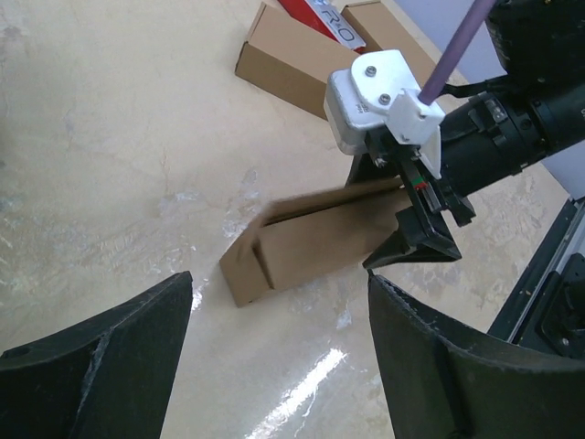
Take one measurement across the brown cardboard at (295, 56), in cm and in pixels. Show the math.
Actual size ≈ 10.8 cm
Edges: (275, 95), (310, 27)
Size in pixels = √((310 - 275)² + (95 - 27)²) = 76 px
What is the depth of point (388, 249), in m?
0.270
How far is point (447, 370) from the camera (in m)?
0.071
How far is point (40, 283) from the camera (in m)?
0.289
